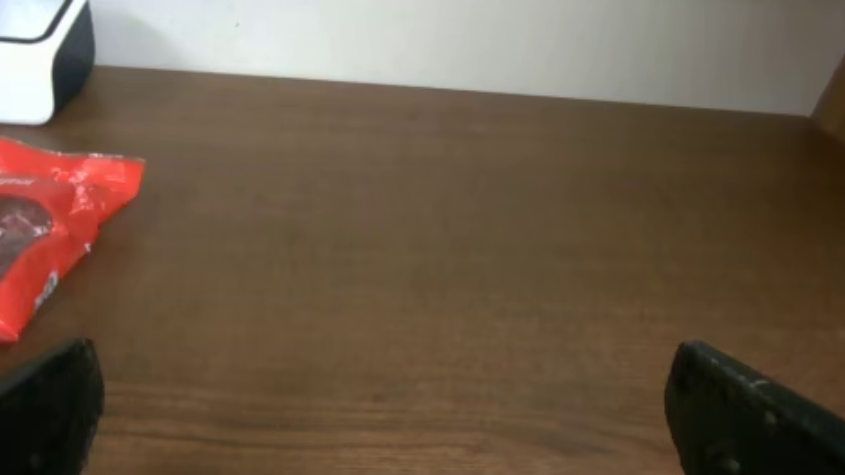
Compute the distance along the gripper's forward axis from the finger tips to the red sachet at pixel <2, 232>. Round it.
Answer:
Approx. 0.20m.
left or right to line up w/ the red sachet at pixel <2, 232>?
Answer:
Left.
